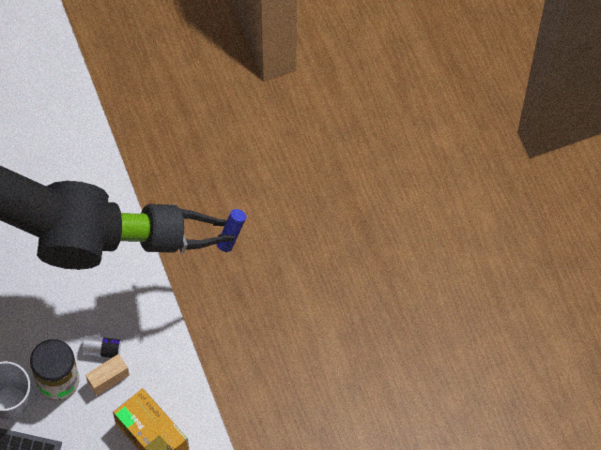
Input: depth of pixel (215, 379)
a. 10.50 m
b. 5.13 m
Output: b
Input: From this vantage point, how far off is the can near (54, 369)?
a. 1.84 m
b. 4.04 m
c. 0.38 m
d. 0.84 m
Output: b
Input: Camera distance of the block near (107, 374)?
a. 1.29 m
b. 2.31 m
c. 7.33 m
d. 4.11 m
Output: d
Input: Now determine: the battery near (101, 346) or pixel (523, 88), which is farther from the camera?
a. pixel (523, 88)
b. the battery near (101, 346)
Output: a
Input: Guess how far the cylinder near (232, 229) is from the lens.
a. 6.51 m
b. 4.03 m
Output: b
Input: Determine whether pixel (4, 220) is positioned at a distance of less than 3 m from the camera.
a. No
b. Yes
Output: a
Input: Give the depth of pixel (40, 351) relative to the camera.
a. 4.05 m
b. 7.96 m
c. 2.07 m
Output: a
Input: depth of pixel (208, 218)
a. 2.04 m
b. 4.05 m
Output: b
